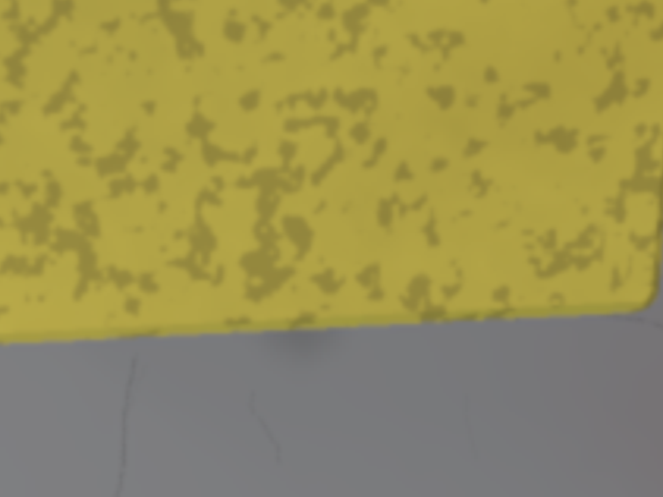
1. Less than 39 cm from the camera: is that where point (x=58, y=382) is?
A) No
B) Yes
B
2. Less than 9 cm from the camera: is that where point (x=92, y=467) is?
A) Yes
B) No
B
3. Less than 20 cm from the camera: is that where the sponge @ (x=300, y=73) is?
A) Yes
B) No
A
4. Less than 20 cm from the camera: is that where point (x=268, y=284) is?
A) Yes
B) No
A
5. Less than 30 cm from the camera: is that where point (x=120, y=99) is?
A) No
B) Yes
B
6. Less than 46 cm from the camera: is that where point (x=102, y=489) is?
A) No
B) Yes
B
